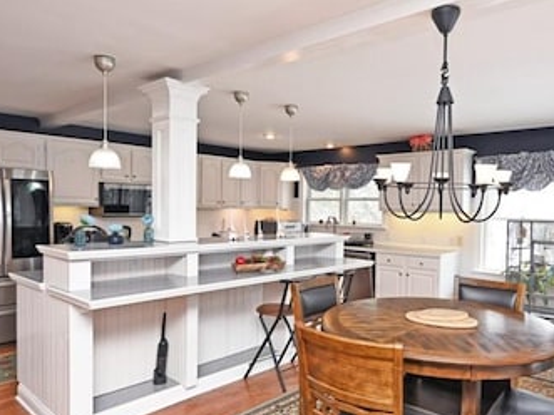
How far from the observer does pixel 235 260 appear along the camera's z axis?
385cm

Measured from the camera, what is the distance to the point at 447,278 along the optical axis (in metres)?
5.45

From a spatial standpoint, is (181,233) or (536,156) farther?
(536,156)

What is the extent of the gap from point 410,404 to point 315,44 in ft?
6.46

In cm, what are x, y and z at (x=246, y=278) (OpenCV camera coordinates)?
(-21, 53, 348)

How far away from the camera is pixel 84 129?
5.95 meters

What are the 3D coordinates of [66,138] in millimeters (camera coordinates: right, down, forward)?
(-2383, -787, 5584)

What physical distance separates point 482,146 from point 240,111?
301 cm

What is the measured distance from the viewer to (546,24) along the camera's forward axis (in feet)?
7.72

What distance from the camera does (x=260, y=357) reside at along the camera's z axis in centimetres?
407

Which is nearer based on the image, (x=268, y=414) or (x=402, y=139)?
(x=268, y=414)

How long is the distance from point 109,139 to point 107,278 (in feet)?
11.1

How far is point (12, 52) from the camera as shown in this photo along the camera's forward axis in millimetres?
3230

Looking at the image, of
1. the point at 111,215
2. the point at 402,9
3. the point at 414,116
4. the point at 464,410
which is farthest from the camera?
the point at 111,215

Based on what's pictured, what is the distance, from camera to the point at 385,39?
8.20 feet

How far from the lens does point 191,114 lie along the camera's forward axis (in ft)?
11.8

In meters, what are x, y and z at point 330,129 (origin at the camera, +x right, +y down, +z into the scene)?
(0.69, -0.95, 5.72)

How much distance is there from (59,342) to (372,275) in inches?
161

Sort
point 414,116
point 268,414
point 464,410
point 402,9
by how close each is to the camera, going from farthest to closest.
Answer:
point 414,116, point 268,414, point 402,9, point 464,410

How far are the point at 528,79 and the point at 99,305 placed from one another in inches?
128

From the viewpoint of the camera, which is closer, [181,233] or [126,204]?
[181,233]

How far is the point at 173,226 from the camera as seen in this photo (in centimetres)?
352

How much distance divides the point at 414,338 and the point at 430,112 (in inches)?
125
